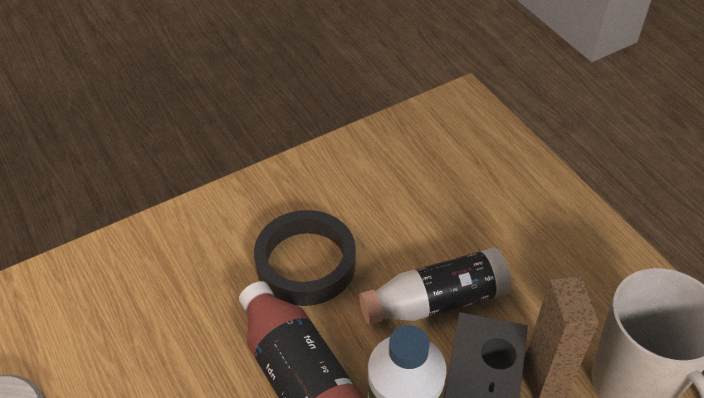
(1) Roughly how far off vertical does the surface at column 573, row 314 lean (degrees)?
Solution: 90°
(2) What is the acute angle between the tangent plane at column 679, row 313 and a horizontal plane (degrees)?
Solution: 87°
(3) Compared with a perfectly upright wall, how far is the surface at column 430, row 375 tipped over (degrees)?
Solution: 35°
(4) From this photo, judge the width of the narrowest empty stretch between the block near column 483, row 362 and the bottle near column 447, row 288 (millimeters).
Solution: 18 millimetres
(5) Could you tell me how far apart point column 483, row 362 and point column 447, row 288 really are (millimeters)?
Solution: 80 millimetres
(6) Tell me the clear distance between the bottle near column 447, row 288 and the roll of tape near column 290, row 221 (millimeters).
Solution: 26 millimetres
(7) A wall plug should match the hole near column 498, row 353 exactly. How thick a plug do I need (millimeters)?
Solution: 30 millimetres
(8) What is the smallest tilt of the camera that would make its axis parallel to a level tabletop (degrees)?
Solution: 50°
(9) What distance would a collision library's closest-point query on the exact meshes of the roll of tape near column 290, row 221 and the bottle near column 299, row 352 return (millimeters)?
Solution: 8 millimetres
